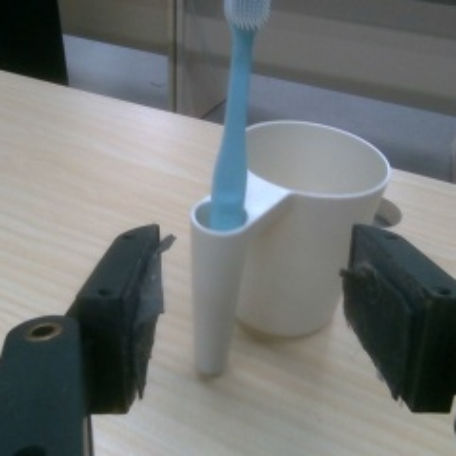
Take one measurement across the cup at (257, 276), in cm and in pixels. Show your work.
Actual size: about 13.9 cm
Endpoints: (217, 374), (319, 126)
Size in the image = sqrt((319 - 217)^2 + (374 - 126)^2) = 268 px
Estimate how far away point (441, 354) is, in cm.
7.1
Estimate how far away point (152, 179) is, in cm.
35.1
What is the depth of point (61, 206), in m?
0.313
